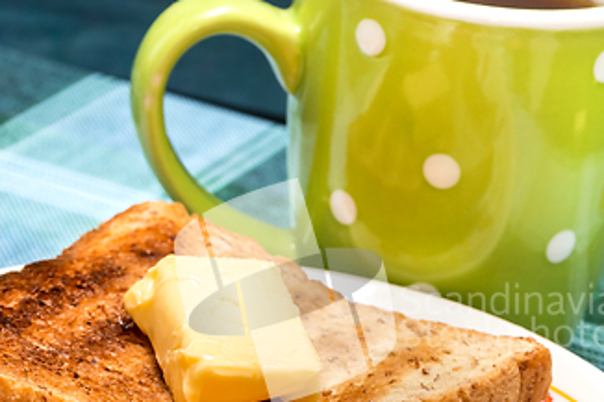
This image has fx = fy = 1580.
- Depth of the mug handle from the viewer (meters)? Leave out the unit.
= 0.352
- Depth of the butter pat from the viewer (meters)? Leave out the unit.
= 0.302
- Depth of the green polka dot mug from the viewer (meters)? Leave out the unit.
= 0.341
